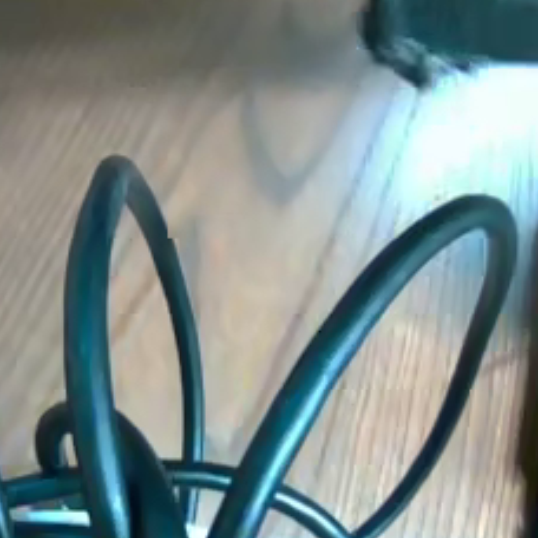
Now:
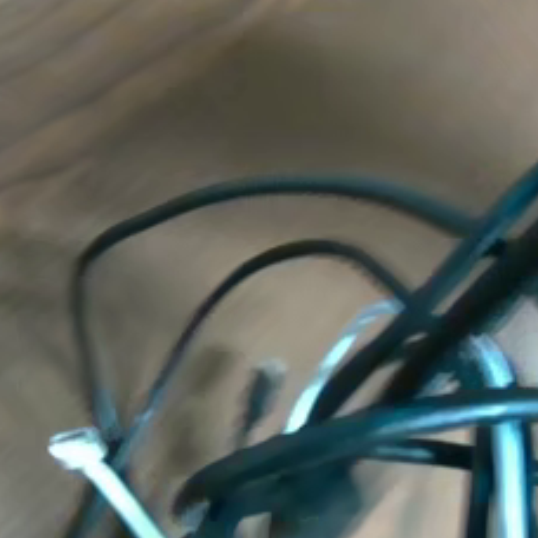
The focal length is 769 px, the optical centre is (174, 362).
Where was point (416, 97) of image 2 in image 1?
out of view
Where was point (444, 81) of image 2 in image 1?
out of view
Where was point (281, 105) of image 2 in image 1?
out of view
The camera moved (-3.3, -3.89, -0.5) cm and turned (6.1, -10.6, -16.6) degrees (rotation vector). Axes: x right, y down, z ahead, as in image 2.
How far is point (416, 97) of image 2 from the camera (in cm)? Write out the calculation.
In image 1: out of view, so can't triangulate
Estimated depth ≈ 39.3 cm
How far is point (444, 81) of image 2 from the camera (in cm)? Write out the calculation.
In image 1: out of view, so can't triangulate
Estimated depth ≈ 40.5 cm
